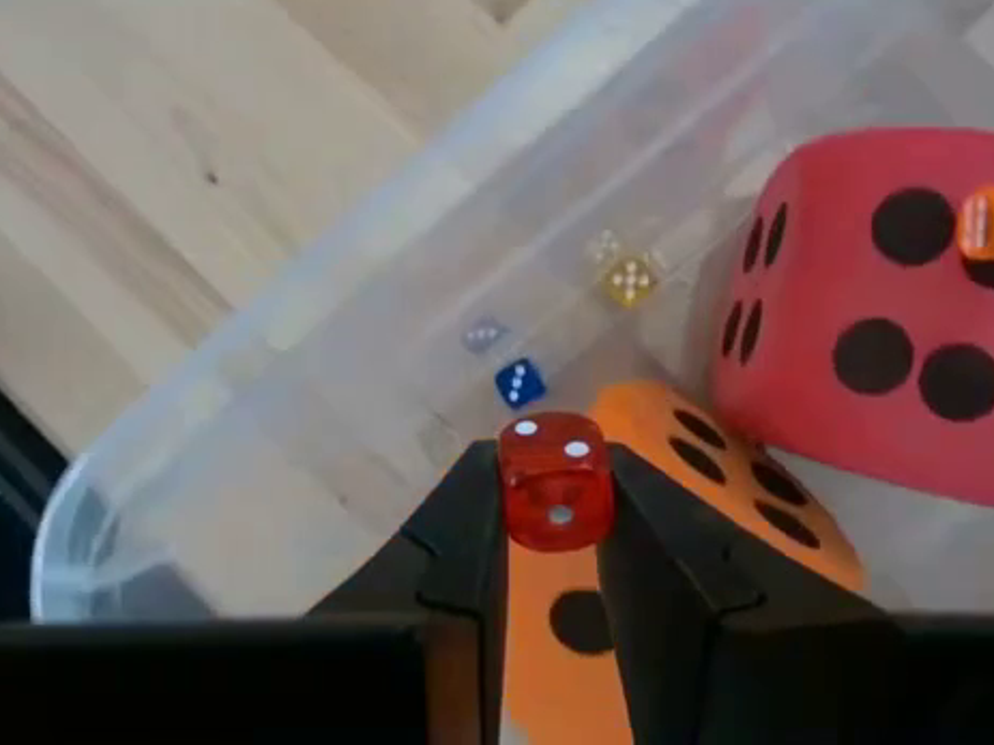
Can you tell whether the small red die at (554, 481) is broader than 1 inch? No.
How far is the big red die at (934, 325) from me, looking through this camera? Reply in plain English. Depth: 5.8 inches.
Find the depth of the small red die at (554, 481). Reply in plain English. It's roughly 3.6 inches from the lens.
Can you estimate how far the big red die at (934, 325) is from the small red die at (554, 481)? Reply in plain English. I'd say 4.2 inches.
